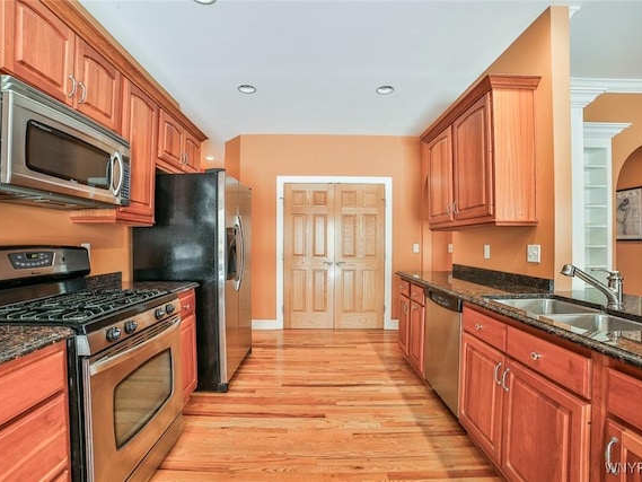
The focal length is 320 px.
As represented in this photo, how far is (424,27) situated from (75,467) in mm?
3051

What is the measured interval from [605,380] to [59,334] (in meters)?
1.85

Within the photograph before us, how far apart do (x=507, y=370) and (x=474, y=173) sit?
141 cm

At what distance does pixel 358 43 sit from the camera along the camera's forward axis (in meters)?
2.43

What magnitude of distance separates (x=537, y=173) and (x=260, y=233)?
3236 mm

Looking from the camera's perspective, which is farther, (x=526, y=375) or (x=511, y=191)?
(x=511, y=191)

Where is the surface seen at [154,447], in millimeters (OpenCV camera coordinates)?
(-866, 1069, 1619)

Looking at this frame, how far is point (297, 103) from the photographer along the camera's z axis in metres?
3.44

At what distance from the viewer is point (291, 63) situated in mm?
2701

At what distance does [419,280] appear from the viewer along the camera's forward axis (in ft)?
8.89

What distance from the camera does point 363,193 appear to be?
4454mm

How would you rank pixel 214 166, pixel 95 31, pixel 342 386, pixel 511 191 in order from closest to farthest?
1. pixel 95 31
2. pixel 511 191
3. pixel 342 386
4. pixel 214 166

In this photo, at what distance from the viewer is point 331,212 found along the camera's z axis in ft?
14.5

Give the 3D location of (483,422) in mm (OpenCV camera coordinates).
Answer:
(878, 985, 1751)

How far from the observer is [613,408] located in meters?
1.03

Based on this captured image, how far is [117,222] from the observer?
2124 millimetres

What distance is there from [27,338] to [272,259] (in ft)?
11.2

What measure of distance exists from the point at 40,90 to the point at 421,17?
2222mm

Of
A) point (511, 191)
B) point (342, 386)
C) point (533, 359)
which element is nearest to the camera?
point (533, 359)

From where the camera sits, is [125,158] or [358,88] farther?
[358,88]

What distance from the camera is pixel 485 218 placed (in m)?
2.24

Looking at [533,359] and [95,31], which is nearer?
[533,359]

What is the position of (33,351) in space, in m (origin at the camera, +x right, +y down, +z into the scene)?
(-0.91, 0.35, 0.98)
